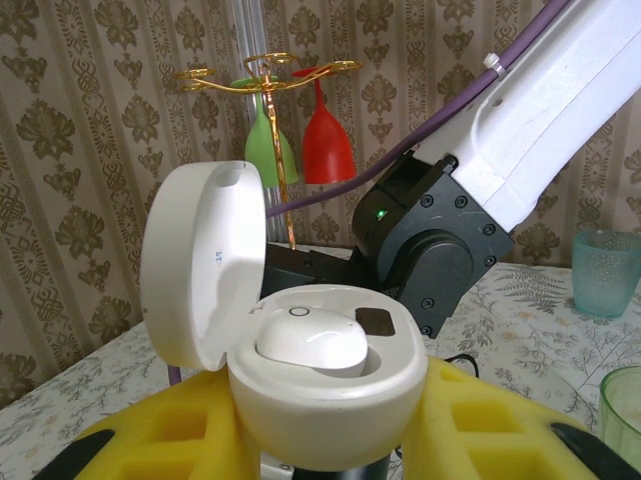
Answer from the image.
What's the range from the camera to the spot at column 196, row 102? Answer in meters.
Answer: About 0.693 m.
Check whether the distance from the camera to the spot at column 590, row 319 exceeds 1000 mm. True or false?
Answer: False.
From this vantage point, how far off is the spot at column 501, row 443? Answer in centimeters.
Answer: I'd estimate 5.7 cm.
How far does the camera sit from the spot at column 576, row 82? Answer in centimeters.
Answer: Approximately 18.3 cm.
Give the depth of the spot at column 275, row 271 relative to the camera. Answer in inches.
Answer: 7.9 in, roughly.
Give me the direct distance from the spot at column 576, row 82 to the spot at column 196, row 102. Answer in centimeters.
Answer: roughly 64.0 cm
